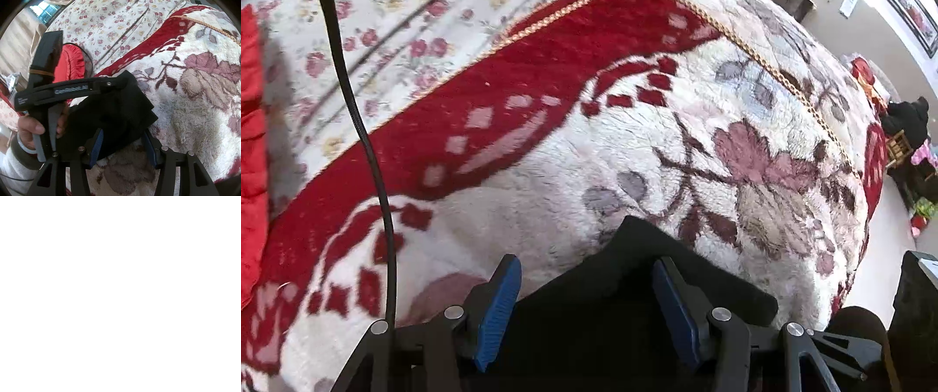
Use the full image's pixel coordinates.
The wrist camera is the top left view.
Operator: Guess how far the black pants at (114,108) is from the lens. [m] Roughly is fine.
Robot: The camera is 0.14 meters from the black pants at (114,108).
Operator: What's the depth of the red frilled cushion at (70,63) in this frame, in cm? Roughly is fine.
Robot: The red frilled cushion at (70,63) sits about 35 centimeters away.
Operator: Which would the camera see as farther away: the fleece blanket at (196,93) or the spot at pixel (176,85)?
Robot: The spot at pixel (176,85) sits farther back.
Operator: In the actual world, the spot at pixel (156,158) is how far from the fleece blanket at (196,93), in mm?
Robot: 96 millimeters
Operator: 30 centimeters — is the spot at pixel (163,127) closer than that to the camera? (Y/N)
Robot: Y
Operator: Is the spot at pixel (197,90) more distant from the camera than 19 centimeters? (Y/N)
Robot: N
